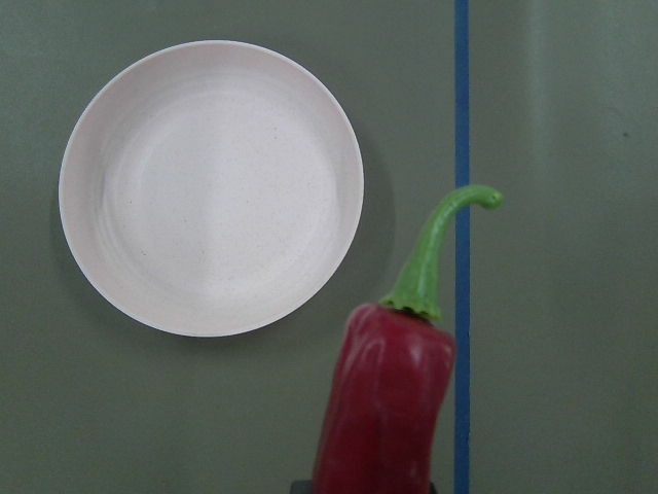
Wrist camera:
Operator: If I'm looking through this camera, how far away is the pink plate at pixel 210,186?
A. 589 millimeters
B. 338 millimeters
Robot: B
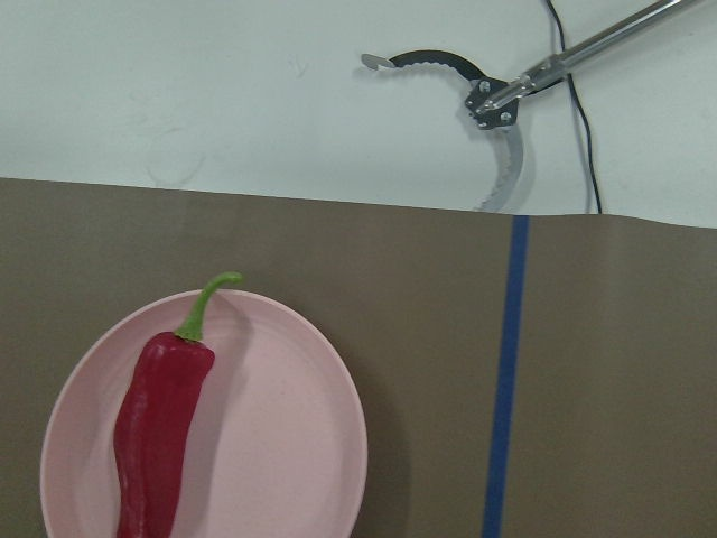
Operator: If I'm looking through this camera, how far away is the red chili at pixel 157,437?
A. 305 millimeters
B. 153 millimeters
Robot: A
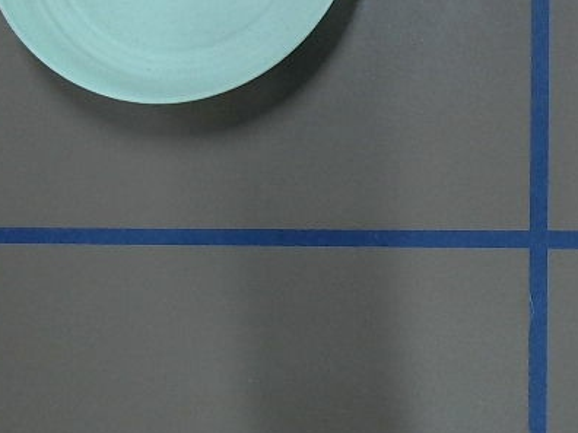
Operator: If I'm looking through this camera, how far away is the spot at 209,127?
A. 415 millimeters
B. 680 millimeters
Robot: A
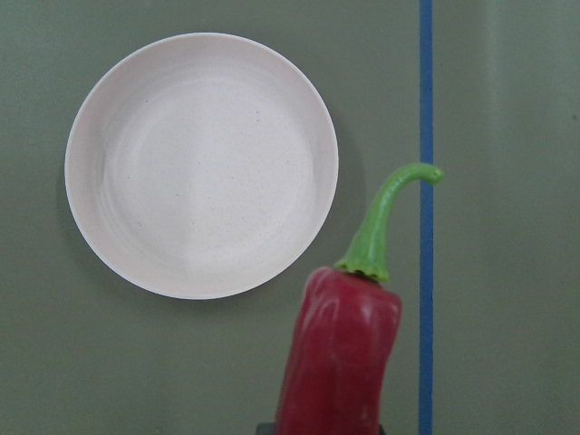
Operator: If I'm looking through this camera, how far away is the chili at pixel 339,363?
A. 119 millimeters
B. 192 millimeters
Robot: A
